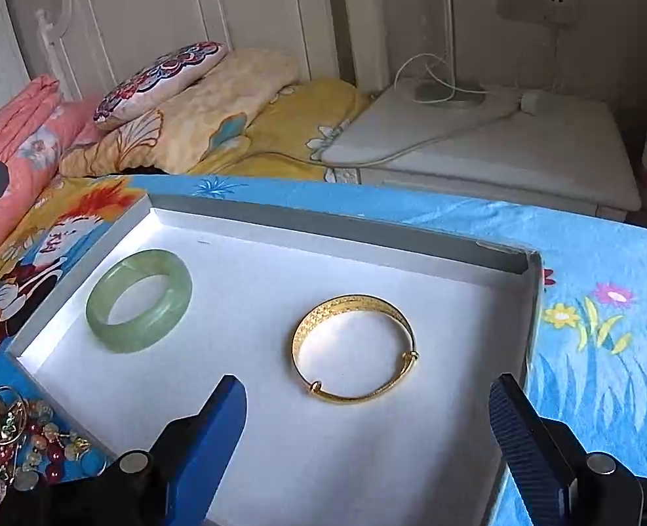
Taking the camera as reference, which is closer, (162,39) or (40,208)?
(40,208)

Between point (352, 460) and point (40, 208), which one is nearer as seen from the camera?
point (352, 460)

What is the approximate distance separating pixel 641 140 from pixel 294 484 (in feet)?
3.16

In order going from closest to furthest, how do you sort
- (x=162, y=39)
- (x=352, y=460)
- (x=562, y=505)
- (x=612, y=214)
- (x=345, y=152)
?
1. (x=562, y=505)
2. (x=352, y=460)
3. (x=612, y=214)
4. (x=345, y=152)
5. (x=162, y=39)

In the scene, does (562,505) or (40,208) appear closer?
(562,505)

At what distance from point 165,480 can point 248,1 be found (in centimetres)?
111.0

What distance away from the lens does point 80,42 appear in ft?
4.07

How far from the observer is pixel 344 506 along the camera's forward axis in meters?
0.14

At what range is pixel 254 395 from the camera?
19.3cm

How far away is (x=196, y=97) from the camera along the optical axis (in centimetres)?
80.9

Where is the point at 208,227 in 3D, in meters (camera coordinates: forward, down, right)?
(0.294, -0.026, -0.086)

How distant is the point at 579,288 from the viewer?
198 millimetres

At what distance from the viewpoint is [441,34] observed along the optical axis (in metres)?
0.78

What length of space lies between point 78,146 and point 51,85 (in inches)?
10.90

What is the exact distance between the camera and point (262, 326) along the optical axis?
224 millimetres

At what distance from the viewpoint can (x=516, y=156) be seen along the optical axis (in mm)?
568

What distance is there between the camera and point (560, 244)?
224mm

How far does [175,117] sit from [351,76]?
443 millimetres

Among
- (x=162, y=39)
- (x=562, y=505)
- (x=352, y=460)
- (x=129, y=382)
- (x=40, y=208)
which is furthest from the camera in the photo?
(x=162, y=39)

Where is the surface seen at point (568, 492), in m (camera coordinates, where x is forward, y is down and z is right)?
(0.058, 0.044, 0.046)

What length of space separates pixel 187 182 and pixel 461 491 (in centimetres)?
34.4

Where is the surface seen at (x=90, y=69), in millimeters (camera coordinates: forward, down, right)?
(1319, -791, -974)

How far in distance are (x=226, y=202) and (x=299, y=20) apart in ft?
2.72
